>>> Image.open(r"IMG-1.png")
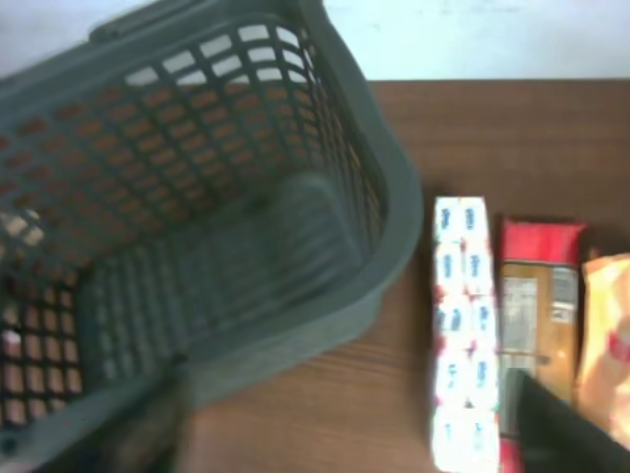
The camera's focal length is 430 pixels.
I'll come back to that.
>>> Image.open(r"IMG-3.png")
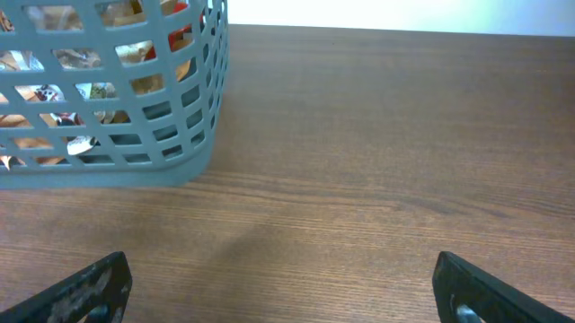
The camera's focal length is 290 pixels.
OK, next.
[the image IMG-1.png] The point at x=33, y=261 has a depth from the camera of 53 cm.
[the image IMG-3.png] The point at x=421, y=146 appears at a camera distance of 33 cm.
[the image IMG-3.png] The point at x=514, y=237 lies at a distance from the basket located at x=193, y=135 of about 29 cm.
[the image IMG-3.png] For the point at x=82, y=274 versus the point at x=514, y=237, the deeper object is the point at x=514, y=237.
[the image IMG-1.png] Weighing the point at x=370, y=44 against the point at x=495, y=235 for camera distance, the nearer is the point at x=495, y=235.
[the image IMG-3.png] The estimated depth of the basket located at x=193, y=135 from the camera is 25 cm.
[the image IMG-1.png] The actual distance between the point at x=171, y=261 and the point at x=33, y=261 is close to 15 cm.
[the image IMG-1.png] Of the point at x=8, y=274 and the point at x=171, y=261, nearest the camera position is the point at x=8, y=274.
